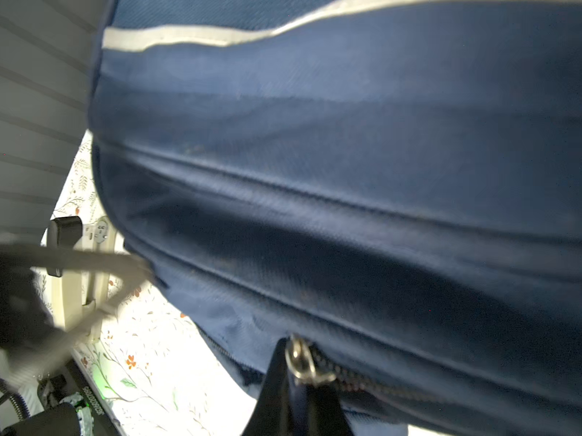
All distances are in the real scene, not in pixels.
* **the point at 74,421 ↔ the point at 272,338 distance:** 0.364 m
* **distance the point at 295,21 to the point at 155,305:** 0.313 m
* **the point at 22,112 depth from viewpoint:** 0.371 m
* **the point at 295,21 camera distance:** 0.062 m
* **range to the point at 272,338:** 0.093 m
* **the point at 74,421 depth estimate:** 0.298 m
